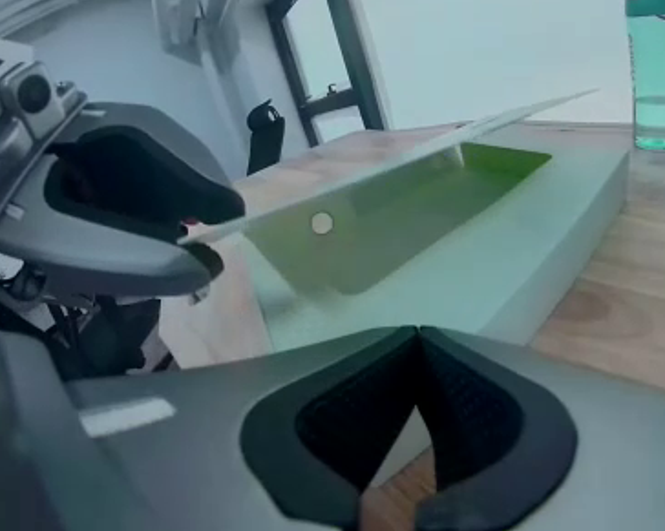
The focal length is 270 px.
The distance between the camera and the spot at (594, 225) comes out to 145 mm.
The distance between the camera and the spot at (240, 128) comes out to 2409 mm.
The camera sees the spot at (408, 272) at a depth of 159 mm.
